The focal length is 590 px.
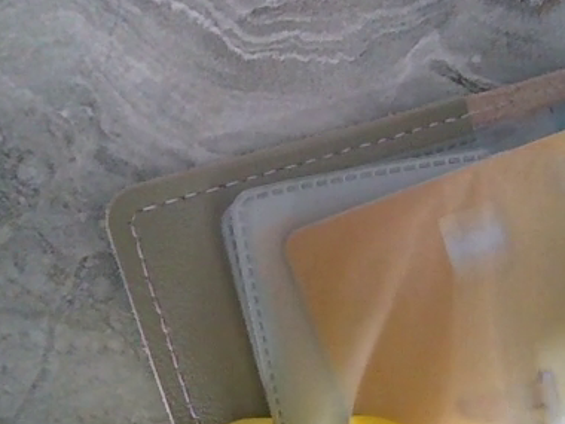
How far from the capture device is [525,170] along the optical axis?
0.09 m

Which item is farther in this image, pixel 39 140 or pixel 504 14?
pixel 504 14

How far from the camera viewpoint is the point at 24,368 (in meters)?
0.08

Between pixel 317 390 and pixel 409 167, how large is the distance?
39 mm

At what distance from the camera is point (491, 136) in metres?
0.10

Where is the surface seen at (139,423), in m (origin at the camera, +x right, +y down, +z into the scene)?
(-0.022, 0.033, 0.089)

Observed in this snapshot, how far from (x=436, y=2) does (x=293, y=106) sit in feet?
0.10

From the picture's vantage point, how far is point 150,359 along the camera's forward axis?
0.292ft

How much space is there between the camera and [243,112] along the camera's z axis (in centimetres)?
9.0

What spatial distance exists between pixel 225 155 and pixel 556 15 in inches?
2.62

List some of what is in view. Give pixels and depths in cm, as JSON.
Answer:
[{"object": "gray card holder", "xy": [177, 275], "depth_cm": 8.9}, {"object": "yellow-orange credit card", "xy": [488, 275], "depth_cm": 9.4}]

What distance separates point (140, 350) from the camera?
8.8 cm

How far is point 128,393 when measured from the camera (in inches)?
3.48

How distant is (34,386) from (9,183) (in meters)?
0.03

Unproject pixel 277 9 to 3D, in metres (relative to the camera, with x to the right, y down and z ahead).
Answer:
(-0.001, -0.031, 0.090)

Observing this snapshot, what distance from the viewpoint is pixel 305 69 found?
9.2cm
